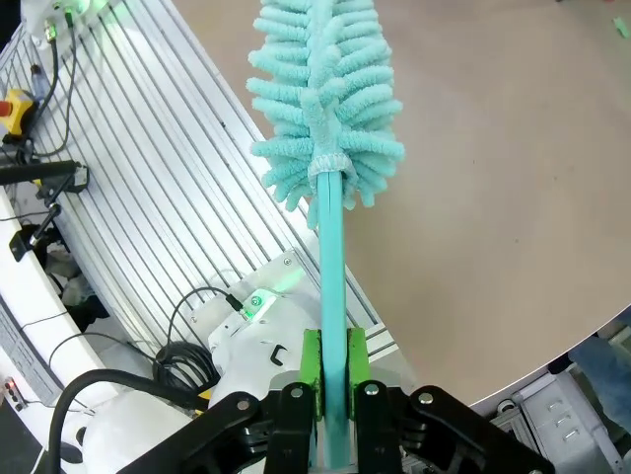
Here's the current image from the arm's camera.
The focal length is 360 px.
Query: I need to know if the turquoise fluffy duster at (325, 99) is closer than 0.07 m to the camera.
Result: no
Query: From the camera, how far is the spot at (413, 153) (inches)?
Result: The camera is 14.0 in from the spot at (413, 153).
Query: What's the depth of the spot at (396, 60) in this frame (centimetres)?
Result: Roughly 33.2 cm from the viewpoint.
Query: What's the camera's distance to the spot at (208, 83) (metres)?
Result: Estimated at 0.489 m.
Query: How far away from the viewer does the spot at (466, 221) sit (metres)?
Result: Estimated at 0.359 m.
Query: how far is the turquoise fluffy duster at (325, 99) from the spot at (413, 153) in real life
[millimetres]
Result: approx 251 mm
